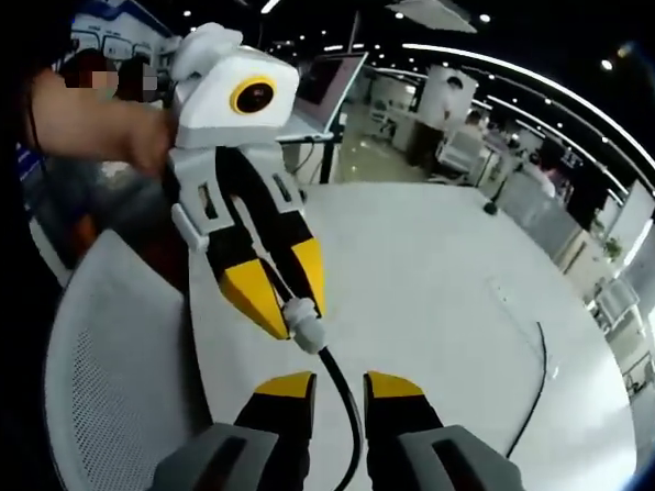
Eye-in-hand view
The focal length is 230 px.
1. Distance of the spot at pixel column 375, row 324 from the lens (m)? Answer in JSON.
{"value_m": 0.330}
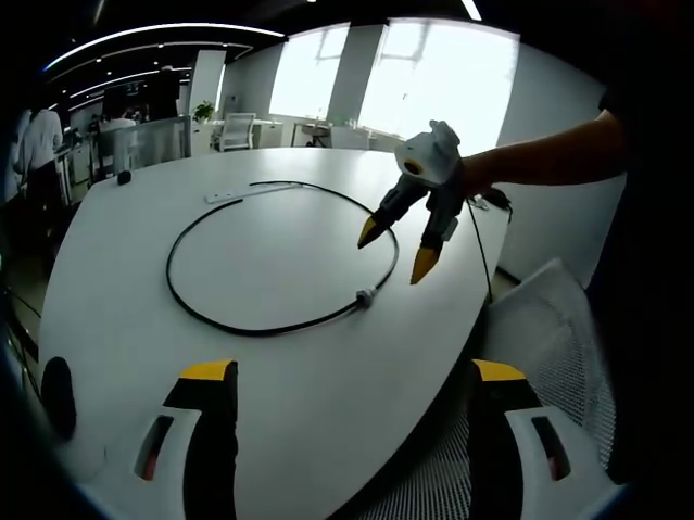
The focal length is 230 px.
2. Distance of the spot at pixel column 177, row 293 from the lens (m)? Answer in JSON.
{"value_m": 0.249}
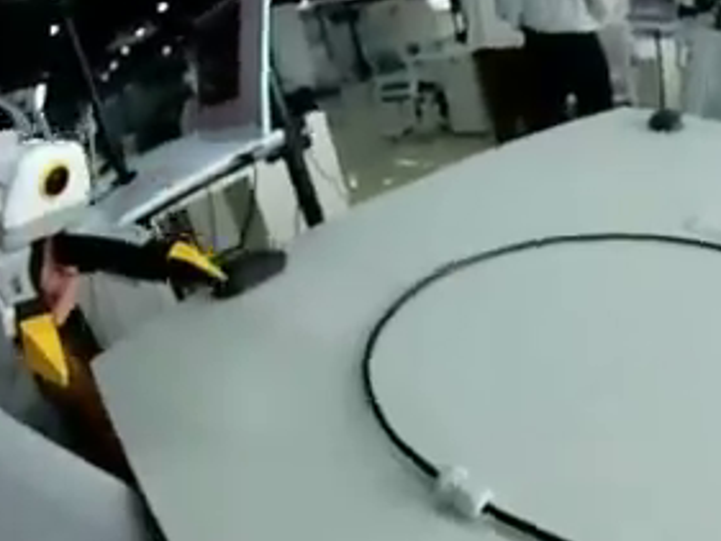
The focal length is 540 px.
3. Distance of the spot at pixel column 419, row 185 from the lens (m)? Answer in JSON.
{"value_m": 0.850}
